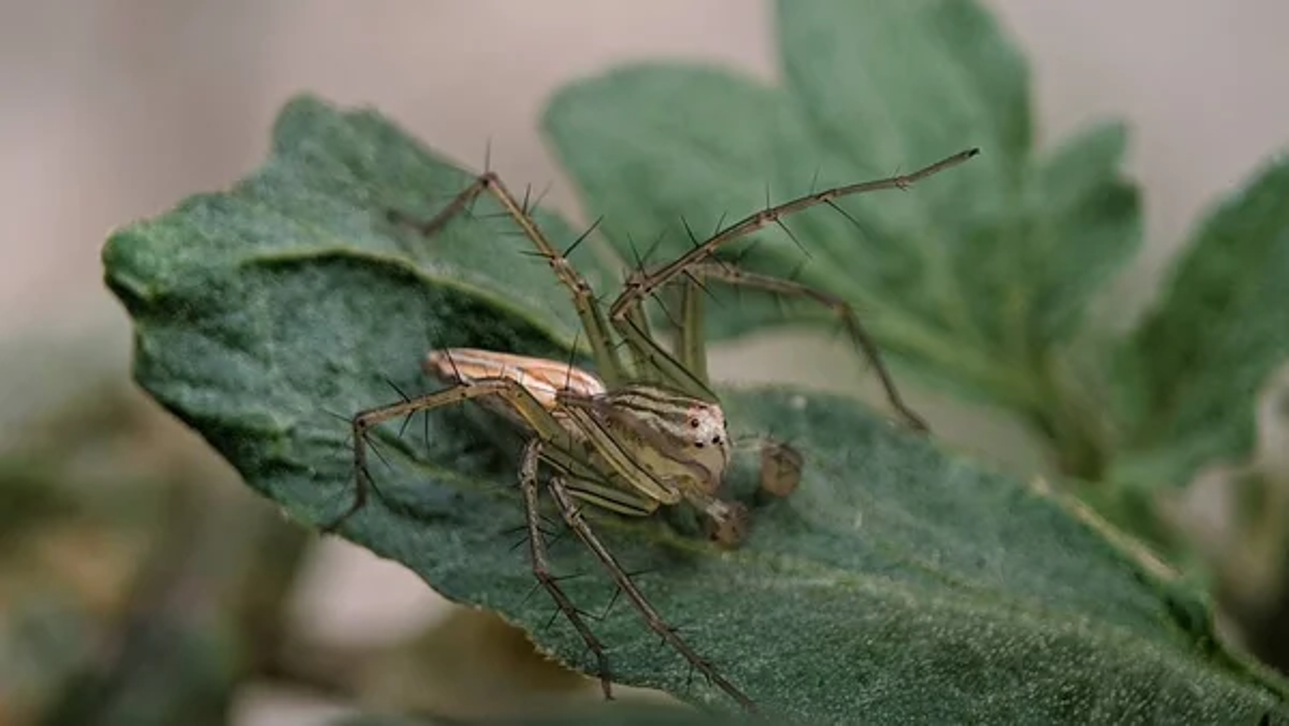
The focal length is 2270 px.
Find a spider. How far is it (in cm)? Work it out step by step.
Pixel: (628, 400)
Endpoints: (325, 529), (969, 155)
Apparent span = √((969 - 325)² + (529 - 155)²) = 745 px
Real span ≈ 1.8 cm
Distance = focal length × real span / apparent span = 2270 × 1.8 / 745 = 5.5 cm
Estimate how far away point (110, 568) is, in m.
0.066
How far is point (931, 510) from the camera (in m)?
0.051
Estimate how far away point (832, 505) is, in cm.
5.1
